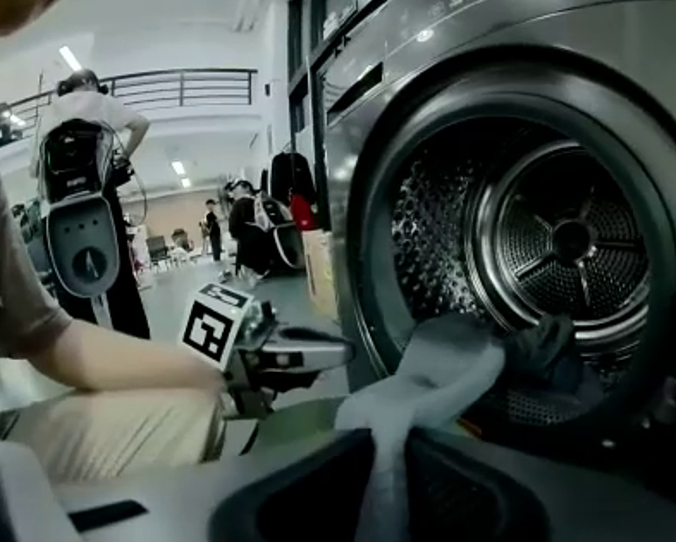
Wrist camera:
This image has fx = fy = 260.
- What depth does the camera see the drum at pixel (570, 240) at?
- 47.3 centimeters.
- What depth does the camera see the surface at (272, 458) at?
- 7.0 centimeters.
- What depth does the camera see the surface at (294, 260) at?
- 256.6 centimeters.
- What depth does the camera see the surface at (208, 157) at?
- 510.1 centimeters.
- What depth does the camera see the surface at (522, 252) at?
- 59.9 centimeters.
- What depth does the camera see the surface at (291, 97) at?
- 371.1 centimeters.
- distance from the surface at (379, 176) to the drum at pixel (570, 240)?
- 50.5 centimeters.
